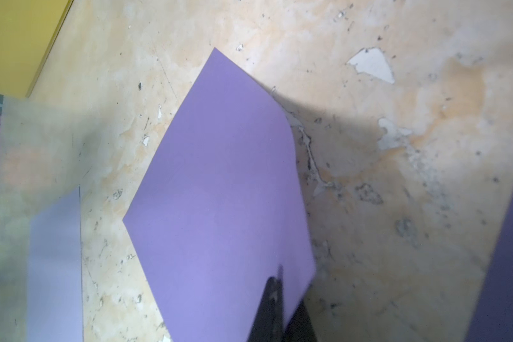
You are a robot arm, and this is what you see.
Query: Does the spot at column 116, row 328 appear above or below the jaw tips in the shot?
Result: below
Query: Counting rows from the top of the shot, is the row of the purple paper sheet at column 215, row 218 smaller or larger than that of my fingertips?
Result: smaller
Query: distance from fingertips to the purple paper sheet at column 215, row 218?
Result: 0.047 metres
